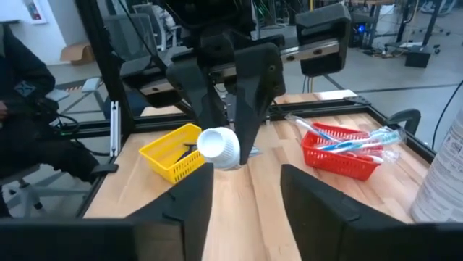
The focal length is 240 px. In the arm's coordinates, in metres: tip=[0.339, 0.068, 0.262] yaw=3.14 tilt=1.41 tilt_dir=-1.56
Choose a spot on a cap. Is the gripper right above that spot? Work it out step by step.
Cap: pixel (219, 148)
Going straight down, the gripper lands: below the picture
Offset right in the picture ≈ -0.015 m
Offset up in the picture ≈ 0.012 m
Picture right, in the arm's axes = (cos(yaw), sin(yaw)) = (cos(3.14), sin(3.14)) = (-1.000, 0.002)
Picture up, in the arm's axes = (-sin(yaw), cos(yaw)) = (-0.002, -1.000)
Move = offset right × picture right + offset up × picture up = -0.015 × (-1.000, 0.002) + 0.012 × (-0.002, -1.000) = (0.015, -0.012) m
Target = tip + move = (0.339, 0.068) + (0.015, -0.012) = (0.354, 0.056) m
Distance to move = √(0.015² + (-0.012)²) = 0.019 m
Lined up (within 0.02 m)? 0.019 < 0.02, so yes
